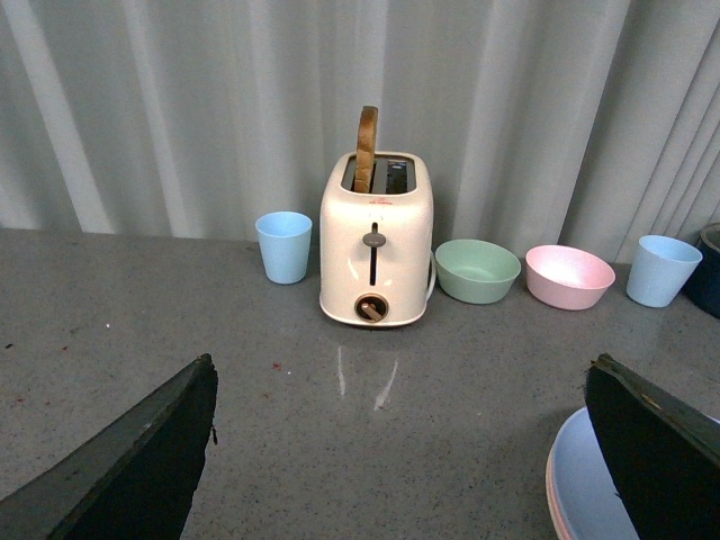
(1) How far in front of the end effector tip, along its axis, is the toaster? Report lengths in millimetres. Roughly is fine. Tell me briefly.
Solution: Around 353mm to go.
